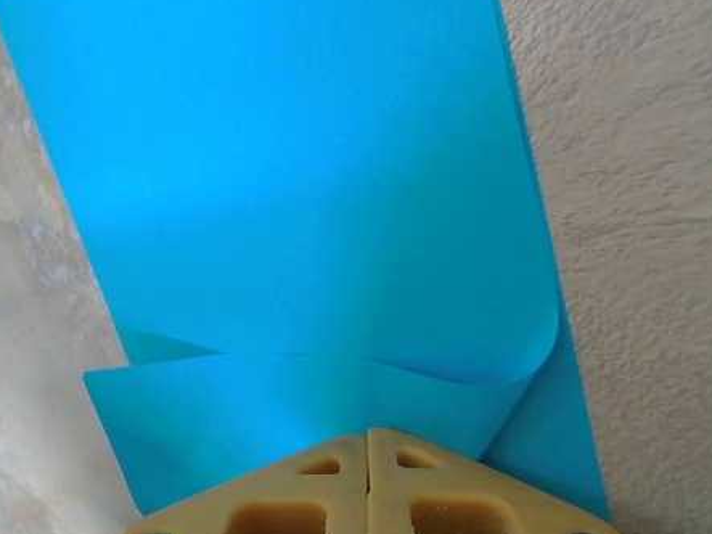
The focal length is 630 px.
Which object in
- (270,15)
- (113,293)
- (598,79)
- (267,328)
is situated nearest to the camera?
(598,79)

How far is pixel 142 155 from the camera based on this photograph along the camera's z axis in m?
0.104

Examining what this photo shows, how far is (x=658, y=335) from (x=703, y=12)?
0.097ft

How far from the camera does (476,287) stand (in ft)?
0.237

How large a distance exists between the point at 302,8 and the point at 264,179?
0.97 inches

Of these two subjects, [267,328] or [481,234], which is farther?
[267,328]

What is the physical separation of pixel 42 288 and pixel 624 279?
5.44 inches

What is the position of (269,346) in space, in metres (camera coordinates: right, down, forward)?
(-0.014, 0.012, 0.101)

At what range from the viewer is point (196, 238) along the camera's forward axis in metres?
0.104

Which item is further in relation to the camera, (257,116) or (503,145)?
(257,116)

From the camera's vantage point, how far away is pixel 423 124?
0.225 ft

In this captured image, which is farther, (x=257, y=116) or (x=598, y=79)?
(x=257, y=116)

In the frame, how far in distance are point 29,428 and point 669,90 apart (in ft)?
0.680

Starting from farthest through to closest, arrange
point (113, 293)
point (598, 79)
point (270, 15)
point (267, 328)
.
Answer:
point (113, 293) → point (267, 328) → point (270, 15) → point (598, 79)

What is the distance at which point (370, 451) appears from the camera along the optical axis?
0.085m

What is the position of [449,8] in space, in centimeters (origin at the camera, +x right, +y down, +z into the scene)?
(0.9, -2.6, 6.1)

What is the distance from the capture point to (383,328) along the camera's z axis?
84mm

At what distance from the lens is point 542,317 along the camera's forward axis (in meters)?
0.068

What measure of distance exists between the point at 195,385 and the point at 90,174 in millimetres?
44

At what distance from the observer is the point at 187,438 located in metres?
0.127

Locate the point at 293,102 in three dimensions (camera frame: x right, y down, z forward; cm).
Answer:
(-0.8, -2.1, 7.9)

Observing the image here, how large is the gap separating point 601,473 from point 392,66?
5.1 cm

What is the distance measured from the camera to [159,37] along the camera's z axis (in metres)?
0.091
